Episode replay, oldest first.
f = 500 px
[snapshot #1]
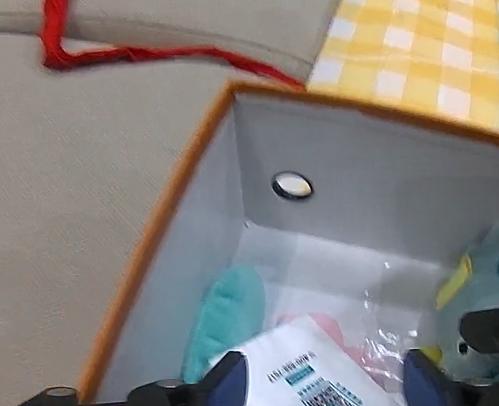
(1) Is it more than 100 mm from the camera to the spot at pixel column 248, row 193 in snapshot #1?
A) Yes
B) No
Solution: A) Yes
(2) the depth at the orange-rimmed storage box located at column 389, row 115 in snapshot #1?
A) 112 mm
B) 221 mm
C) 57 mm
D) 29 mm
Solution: B) 221 mm
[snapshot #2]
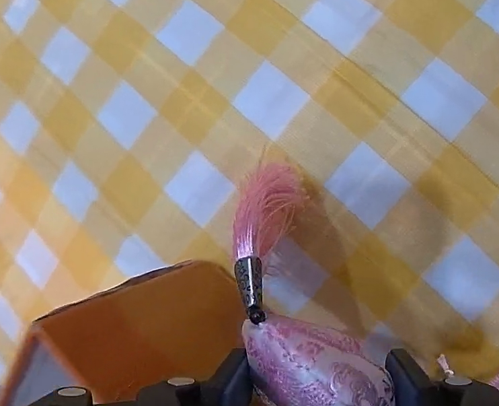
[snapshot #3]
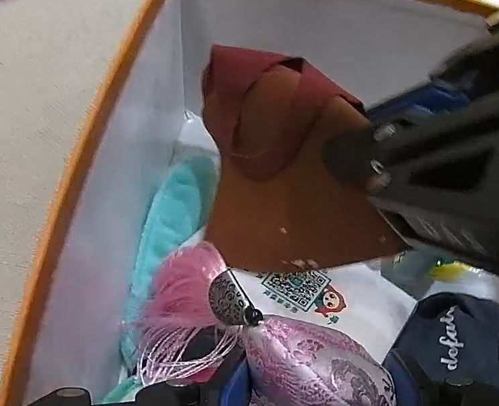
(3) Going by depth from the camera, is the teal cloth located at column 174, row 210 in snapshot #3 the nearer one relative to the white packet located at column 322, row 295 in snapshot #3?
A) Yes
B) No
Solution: B) No
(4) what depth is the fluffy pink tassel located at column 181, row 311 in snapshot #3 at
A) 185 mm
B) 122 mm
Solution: A) 185 mm
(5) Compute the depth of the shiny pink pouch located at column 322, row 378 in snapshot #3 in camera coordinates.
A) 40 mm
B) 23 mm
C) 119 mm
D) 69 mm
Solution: C) 119 mm
